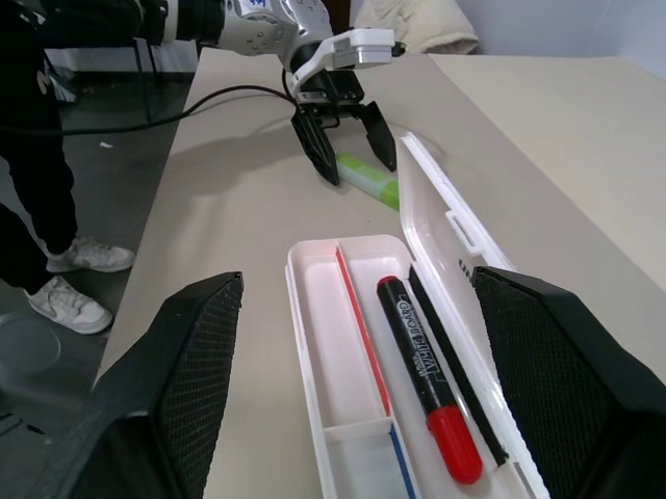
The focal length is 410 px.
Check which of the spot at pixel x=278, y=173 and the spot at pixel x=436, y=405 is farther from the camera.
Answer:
I'd go with the spot at pixel x=278, y=173.
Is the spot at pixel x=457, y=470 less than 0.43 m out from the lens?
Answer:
yes
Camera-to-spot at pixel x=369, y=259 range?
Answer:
About 0.306 m from the camera.
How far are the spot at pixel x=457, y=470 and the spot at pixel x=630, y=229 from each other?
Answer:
0.298 m
